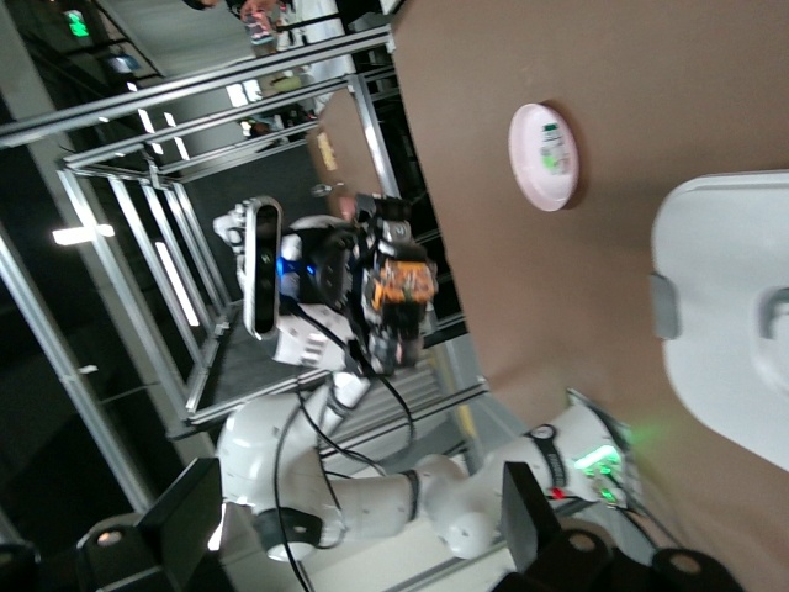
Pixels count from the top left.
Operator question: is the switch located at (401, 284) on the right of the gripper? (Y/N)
Y
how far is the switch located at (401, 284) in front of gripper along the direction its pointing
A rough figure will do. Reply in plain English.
In the gripper's forward direction, the gap from the tips to the switch located at (401, 284) measures 19 centimeters.
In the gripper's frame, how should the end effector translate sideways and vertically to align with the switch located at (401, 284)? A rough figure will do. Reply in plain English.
To center the switch located at (401, 284) on the tool axis, the gripper moves 2 centimeters to the right and 5 centimeters up.
